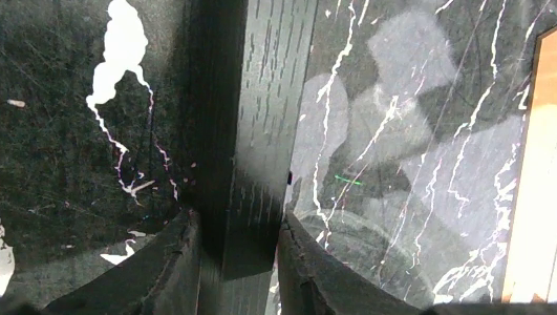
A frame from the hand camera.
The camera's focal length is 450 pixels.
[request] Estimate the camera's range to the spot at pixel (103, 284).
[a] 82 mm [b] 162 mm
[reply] [a]
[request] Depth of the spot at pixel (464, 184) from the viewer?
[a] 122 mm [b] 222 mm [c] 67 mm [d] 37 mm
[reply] [b]
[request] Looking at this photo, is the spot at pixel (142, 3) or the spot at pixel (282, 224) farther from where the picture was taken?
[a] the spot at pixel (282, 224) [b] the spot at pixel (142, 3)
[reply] [a]
